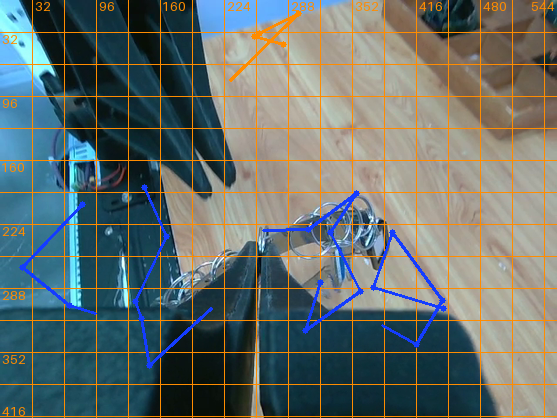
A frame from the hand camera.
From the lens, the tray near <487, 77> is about 0.50 m away.
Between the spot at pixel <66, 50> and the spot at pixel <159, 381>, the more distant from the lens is the spot at pixel <66, 50>.
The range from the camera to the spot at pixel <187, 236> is 0.43 m.
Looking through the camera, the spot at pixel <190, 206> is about 0.45 m away.
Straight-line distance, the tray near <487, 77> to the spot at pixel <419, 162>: 0.18 m.
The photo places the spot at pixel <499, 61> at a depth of 0.53 m.
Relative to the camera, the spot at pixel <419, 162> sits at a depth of 0.46 m.
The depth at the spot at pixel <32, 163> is 0.51 m.
